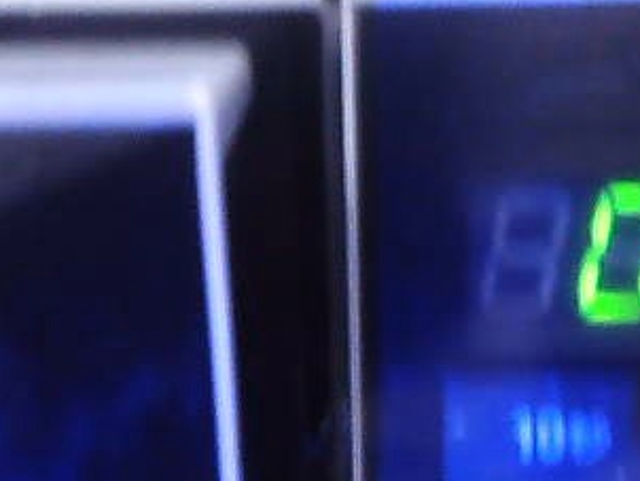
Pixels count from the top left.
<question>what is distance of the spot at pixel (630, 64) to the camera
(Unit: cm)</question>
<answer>10.0cm</answer>
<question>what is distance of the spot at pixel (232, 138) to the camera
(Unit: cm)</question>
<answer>7.9cm</answer>
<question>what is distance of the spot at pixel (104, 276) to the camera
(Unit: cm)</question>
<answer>7.3cm</answer>
